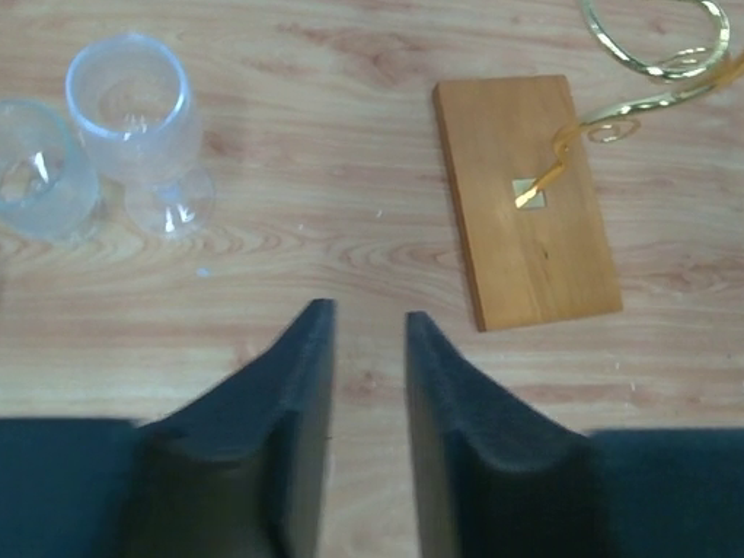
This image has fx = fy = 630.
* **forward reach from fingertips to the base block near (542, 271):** 226 mm
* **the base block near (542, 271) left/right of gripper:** right
